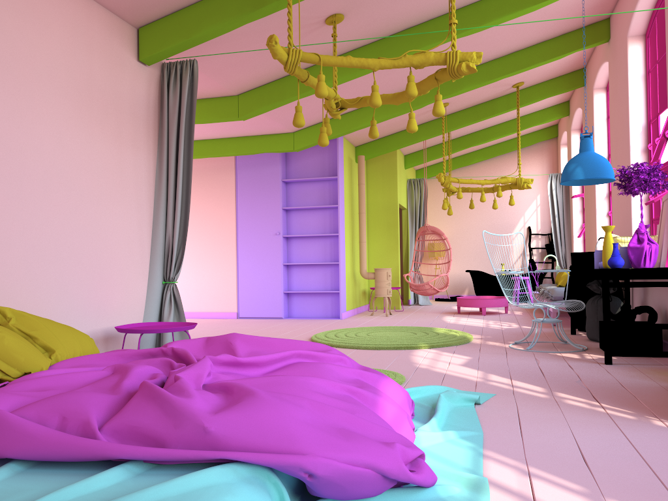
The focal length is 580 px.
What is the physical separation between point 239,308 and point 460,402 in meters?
6.76

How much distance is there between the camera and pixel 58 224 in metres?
4.00

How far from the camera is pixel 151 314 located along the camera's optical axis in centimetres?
499

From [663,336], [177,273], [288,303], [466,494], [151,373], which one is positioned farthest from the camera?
[288,303]

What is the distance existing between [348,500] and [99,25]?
4040 mm

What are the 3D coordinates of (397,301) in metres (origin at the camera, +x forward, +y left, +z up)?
(11.41, -1.25, -0.88)

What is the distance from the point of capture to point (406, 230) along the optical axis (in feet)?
41.8

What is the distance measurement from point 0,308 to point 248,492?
7.01ft

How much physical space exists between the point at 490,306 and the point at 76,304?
7.19 metres

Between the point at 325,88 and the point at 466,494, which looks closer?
the point at 466,494

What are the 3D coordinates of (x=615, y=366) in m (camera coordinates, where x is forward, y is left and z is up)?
(4.83, -2.35, -0.91)

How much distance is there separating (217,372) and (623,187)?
4240 mm

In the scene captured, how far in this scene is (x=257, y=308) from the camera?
9.81m

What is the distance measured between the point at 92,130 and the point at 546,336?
212 inches

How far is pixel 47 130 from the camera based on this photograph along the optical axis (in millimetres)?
3915

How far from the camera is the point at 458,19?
20.4 feet

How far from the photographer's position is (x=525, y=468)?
2471mm

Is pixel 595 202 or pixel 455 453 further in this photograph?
pixel 595 202

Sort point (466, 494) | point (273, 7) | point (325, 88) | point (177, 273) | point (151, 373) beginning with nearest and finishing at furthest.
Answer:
point (466, 494)
point (151, 373)
point (325, 88)
point (273, 7)
point (177, 273)

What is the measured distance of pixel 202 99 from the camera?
7010 millimetres

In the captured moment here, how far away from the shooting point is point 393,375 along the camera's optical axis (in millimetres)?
4441

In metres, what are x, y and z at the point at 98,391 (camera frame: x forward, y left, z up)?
(2.35, 0.96, -0.55)

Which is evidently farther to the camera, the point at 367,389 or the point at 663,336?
the point at 663,336
